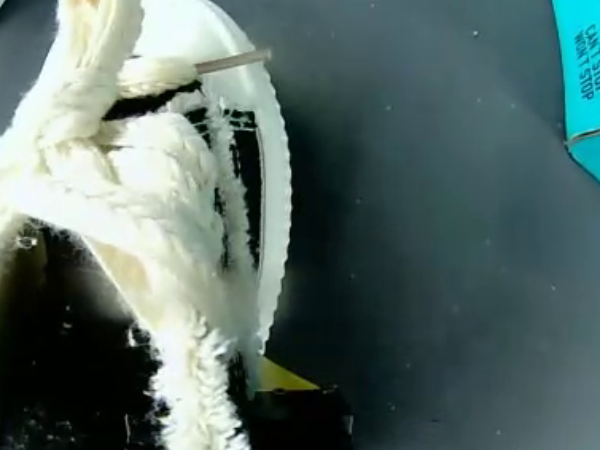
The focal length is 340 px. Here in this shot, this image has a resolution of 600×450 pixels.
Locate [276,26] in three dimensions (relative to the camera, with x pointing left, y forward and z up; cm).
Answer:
(0.8, 13.8, 9.3)

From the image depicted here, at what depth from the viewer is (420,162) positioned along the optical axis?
0.134 m

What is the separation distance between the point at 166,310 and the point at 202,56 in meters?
0.090

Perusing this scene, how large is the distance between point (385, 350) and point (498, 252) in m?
0.067

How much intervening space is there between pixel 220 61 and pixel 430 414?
0.167 m

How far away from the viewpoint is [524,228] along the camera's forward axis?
134mm

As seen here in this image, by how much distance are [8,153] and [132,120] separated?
0.034 meters

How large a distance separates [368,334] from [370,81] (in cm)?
10.6

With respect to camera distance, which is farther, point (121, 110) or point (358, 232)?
point (358, 232)

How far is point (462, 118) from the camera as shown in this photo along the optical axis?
13.6 cm

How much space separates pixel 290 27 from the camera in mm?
138

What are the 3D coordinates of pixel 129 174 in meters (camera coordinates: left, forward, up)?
(0.037, 0.067, 0.012)

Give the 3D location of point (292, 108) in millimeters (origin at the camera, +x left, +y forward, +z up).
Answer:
(2, 135, 48)

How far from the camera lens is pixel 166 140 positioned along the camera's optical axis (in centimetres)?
7.5

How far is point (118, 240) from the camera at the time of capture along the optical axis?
57 millimetres

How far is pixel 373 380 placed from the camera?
12.8cm

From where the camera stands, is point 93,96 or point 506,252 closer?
point 93,96

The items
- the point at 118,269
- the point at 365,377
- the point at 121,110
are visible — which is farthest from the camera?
the point at 365,377

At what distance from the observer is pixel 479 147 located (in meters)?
0.135

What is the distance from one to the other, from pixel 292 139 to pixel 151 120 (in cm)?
6.7

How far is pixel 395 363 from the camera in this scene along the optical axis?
129 mm

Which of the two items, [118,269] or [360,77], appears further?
[360,77]

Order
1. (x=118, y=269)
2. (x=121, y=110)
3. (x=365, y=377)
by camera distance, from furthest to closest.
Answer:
(x=365, y=377)
(x=121, y=110)
(x=118, y=269)
